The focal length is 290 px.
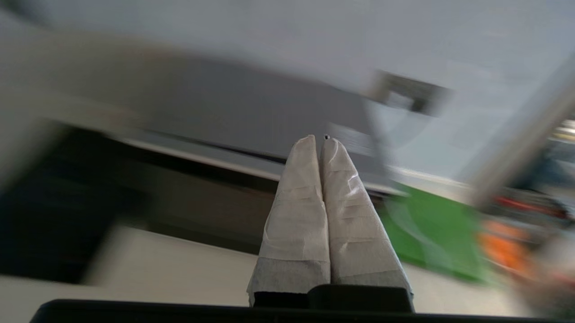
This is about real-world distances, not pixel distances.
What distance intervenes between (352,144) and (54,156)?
0.741 m

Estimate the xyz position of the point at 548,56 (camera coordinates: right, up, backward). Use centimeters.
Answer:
(59.7, 24.5, -66.2)

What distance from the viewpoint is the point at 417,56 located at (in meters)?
0.686

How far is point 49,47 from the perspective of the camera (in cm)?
73.0

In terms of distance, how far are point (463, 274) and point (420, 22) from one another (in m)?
0.635

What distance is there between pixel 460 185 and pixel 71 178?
112.7 cm

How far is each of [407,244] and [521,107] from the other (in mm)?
466

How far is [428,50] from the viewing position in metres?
0.675

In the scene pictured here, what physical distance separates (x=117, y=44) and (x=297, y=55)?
0.450 meters

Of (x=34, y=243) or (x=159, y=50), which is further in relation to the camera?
(x=159, y=50)

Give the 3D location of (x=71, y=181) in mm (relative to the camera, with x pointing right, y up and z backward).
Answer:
(-523, -46, -689)

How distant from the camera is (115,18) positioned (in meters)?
0.676

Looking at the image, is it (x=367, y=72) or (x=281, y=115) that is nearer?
(x=281, y=115)

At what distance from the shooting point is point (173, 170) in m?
0.478

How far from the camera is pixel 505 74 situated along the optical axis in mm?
695

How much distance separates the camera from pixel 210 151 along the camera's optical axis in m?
0.454

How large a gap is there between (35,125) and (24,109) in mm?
83

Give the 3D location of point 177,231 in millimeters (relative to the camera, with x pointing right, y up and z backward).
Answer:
(-232, -144, -602)

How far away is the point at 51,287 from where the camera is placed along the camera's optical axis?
525mm

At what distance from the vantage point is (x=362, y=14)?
63.8 cm

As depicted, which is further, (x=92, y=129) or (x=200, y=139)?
(x=92, y=129)
